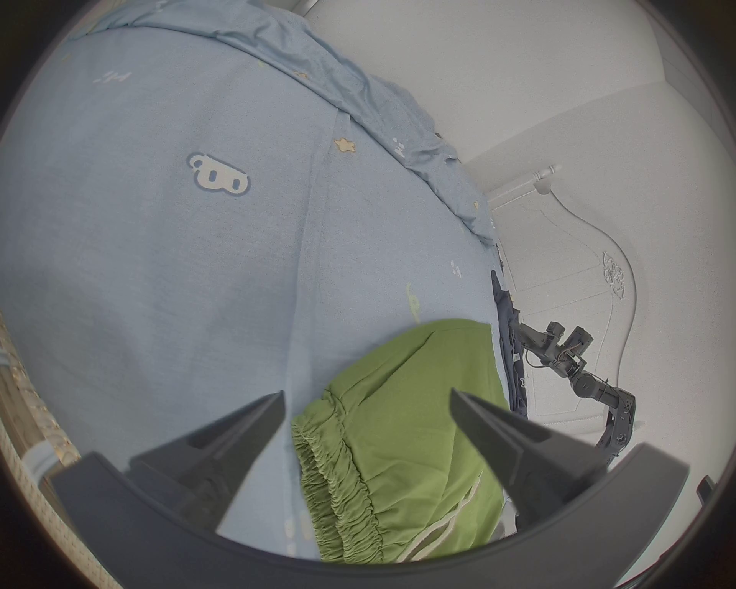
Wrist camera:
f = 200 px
(1) Hey, which is nearer the camera, pixel <291, 396> or pixel <329, 246>? Reply in plain English.
Solution: The nearer to the camera, of pixel <291, 396> and pixel <329, 246>, is pixel <291, 396>.
(2) Depth of pixel <510, 304> from the viewer? Round it. Reply in plain English.
Solution: The distance between the camera and pixel <510, 304> comes out to 0.61 m.
(3) Tell me how far into the scene pixel <409, 140> sits, measured from the camera. Round it. Reply in plain English.
Solution: In camera coordinates, pixel <409, 140> has a depth of 0.36 m.
(4) Which one is less deep in the scene, pixel <254, 239> or pixel <184, 270>? Reply in plain English.
Solution: From the camera's viewpoint, the closer of pixel <254, 239> and pixel <184, 270> is pixel <184, 270>.
